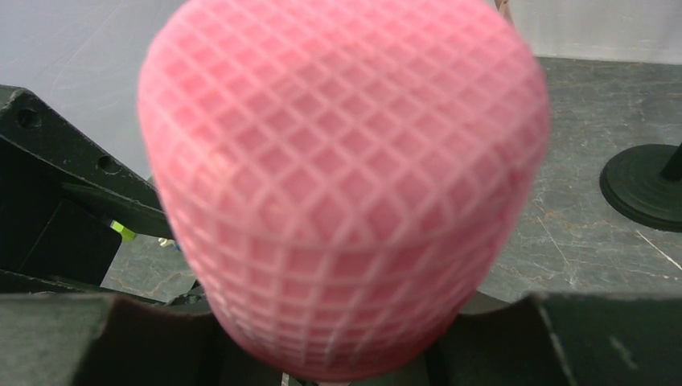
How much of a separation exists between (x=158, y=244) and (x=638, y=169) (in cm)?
62.6

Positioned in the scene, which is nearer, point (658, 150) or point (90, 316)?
point (90, 316)

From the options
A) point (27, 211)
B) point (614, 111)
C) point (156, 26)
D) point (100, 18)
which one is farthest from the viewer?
point (156, 26)

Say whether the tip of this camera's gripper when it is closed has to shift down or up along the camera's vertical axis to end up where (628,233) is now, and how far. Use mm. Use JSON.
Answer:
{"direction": "down", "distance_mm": 23}

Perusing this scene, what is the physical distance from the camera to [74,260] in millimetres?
175

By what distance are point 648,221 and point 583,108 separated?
186mm

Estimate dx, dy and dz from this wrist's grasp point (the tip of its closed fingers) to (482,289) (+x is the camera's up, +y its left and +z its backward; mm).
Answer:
(-81, -148, -205)

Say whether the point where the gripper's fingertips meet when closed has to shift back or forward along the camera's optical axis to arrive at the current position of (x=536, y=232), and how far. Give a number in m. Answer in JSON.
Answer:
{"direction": "forward", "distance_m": 0.227}

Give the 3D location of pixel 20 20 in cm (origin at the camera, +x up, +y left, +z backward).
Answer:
(24.9, 45.6, -49.6)

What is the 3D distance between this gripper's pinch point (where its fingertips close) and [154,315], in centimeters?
11.4

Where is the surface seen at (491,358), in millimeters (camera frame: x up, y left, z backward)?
(-19, -17, -40)

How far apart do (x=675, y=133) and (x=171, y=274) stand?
2.155ft

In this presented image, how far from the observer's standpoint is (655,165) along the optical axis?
1.209 feet

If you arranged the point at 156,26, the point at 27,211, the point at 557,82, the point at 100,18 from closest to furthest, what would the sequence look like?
the point at 27,211
the point at 557,82
the point at 100,18
the point at 156,26

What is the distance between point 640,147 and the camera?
1.275 feet

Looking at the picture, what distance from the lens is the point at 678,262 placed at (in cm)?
32.2

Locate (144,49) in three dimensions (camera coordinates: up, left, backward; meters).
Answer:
(0.267, 0.360, -0.636)

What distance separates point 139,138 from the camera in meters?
0.669

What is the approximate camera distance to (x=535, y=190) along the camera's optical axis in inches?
16.03

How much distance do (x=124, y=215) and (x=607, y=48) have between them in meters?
0.654

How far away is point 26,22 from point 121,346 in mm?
690

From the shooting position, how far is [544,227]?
37.7 centimetres

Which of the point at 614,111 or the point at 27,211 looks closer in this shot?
the point at 27,211

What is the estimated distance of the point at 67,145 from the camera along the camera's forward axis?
0.145 m

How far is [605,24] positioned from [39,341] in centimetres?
67.4

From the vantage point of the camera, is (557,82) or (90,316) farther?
(557,82)

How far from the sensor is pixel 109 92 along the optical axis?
23.95 inches
